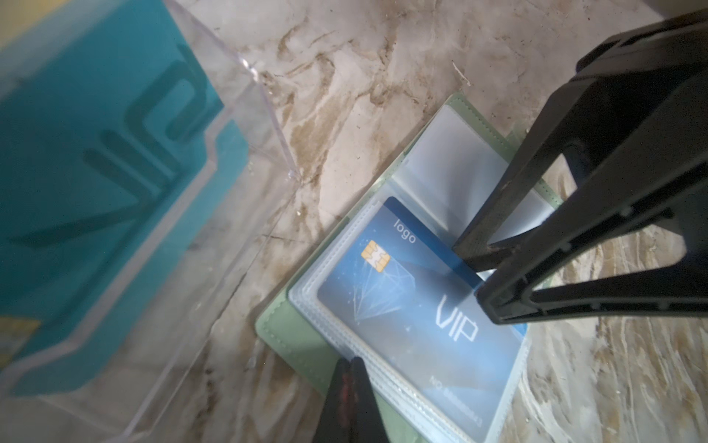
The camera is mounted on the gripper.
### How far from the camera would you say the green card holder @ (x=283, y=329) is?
~9.5 centimeters

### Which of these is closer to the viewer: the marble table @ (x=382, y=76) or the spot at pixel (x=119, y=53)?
the spot at pixel (x=119, y=53)

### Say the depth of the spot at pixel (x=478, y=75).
~16.5 centimeters

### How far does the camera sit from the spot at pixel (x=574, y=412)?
~12.6 centimeters

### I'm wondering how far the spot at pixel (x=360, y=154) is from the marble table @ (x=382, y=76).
~5.1 centimeters

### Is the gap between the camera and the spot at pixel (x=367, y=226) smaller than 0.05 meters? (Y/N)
N

